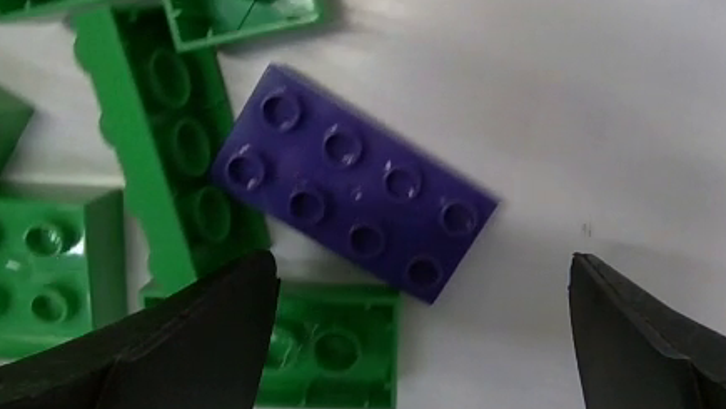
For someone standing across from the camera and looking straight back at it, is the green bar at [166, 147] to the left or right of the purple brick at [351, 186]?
right
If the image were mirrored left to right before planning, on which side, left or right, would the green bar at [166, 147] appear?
right
